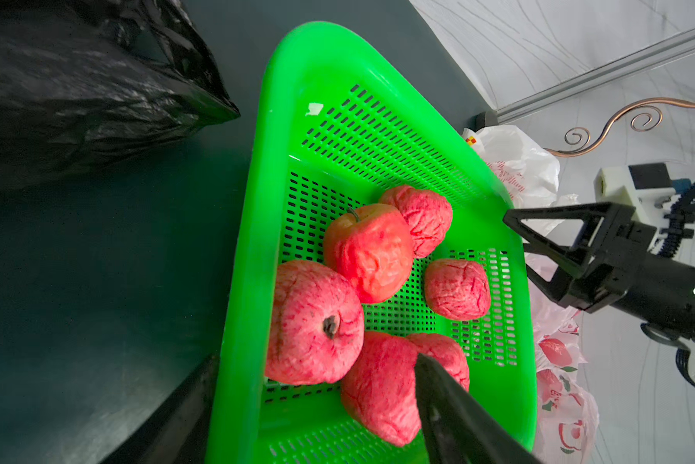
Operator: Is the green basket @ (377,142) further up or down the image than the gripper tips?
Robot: up
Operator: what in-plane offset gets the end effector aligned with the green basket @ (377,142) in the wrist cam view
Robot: right 4.4 cm and up 5.1 cm
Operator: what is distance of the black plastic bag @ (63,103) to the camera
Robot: 10.3 cm
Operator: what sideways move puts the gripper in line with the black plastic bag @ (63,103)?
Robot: left 10.3 cm
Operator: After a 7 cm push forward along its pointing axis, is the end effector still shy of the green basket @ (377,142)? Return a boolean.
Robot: true
